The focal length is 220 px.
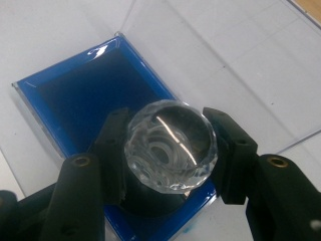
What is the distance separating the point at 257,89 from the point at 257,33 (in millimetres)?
71

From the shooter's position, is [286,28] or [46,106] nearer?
[46,106]

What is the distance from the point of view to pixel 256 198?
7.3 centimetres

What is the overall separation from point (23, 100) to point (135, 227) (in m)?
0.104

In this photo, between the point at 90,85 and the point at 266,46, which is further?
the point at 266,46

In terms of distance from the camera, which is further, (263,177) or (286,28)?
(286,28)

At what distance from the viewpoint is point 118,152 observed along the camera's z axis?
0.077 metres

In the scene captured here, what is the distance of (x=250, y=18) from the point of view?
239mm

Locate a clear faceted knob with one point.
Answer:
(170,145)

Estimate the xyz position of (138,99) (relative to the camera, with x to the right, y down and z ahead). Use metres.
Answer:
(-0.015, -0.014, 0.151)

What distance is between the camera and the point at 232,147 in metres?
0.078

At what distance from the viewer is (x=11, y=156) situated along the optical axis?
0.130 metres

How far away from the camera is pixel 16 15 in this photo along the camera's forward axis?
0.562 feet

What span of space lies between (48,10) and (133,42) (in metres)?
0.078

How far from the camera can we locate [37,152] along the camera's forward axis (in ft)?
0.444

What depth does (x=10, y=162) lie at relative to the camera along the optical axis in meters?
0.129

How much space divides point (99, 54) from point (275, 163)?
134 millimetres

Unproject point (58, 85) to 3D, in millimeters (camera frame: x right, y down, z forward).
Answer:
(-68, -23, 141)
